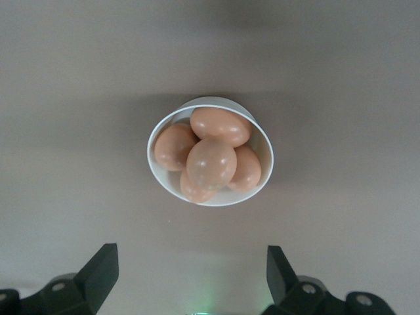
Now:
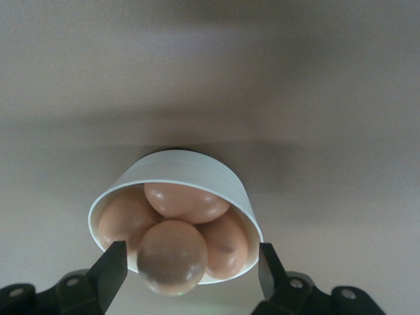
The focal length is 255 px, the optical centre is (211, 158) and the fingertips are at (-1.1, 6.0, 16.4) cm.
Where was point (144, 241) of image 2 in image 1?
[191, 151]
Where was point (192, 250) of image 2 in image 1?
[226, 156]
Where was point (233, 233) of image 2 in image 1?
[252, 160]
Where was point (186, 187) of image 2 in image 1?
[224, 111]
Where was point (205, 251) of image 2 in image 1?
[235, 160]
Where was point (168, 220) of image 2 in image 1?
[208, 138]
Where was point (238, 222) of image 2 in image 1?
[255, 154]
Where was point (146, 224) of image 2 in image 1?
[190, 146]
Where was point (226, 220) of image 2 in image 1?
[247, 150]
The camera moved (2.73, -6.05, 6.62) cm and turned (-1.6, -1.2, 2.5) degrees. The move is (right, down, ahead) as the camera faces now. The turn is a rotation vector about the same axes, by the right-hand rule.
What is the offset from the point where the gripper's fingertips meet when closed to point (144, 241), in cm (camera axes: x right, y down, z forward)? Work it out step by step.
In image 1: (191, 151)
Lens distortion: small
With the camera's turn undone = (191, 151) rotated by (1.6, 1.2, -2.5) degrees = (196, 145)
Parallax in y = 145 − 241 = -96 px
Pixels from centre = 145 − 158 = -13 px
Depth = (focal length × move down − pixels from centre × move ahead) / parallax = (255 × (-6.05) − (-13) × 6.62) / (-96) = (-1542.75 − (-86.06)) / (-96) = -1456.69 / (-96) = 15.2 cm
Right of the camera = (x − centre x) × depth / focal length = (144 − 211) × 15.2 / 255 = -4.0 cm
Down from the camera = (y − centre y) × depth / focal length = (241 − 158) × 15.2 / 255 = 4.9 cm
Offset = (right, down, depth) − fingertips = (-4.0, 4.9, 15.2) − (-1.1, 6.0, 16.4) = (-2.9, -1.1, -1.2) cm
Would the fingertips close on that exact spot? maybe
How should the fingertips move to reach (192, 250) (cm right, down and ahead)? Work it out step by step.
In image 1: (226, 156)
Lens distortion: small
With the camera's turn undone = (226, 156) rotated by (1.6, 1.2, -2.5) degrees = (231, 148)
Parallax in y = 148 − 250 = -102 px
Pixels from centre = 148 − 158 = -10 px
Depth = (focal length × move down − pixels from centre × move ahead) / parallax = (255 × (-6.05) − (-10) × 6.62) / (-102) = (-1542.75 − (-66.2)) / (-102) = -1476.55 / (-102) = 14.5 cm
Right of the camera = (x − centre x) × depth / focal length = (192 − 211) × 14.5 / 255 = -1.1 cm
Down from the camera = (y − centre y) × depth / focal length = (250 − 158) × 14.5 / 255 = 5.2 cm
Offset = (right, down, depth) − fingertips = (-1.1, 5.2, 14.5) − (-1.1, 6.0, 16.4) = (0.0, -0.8, -1.9) cm
Would the fingertips close on that exact spot? yes
